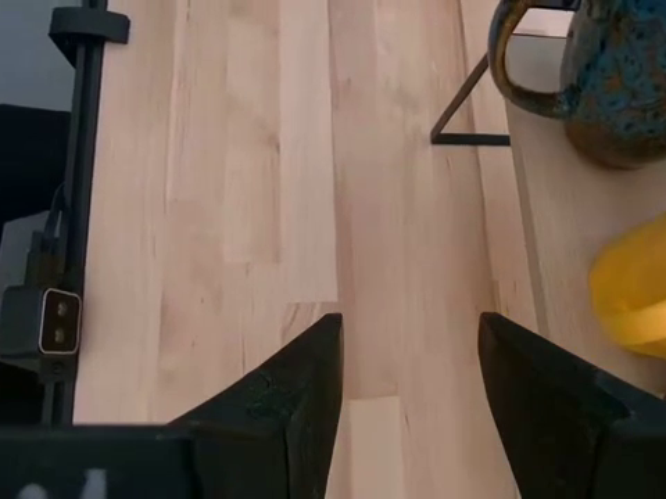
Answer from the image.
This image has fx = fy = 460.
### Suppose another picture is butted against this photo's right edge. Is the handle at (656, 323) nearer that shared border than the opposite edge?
Yes

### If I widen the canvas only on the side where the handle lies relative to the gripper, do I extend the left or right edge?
Right

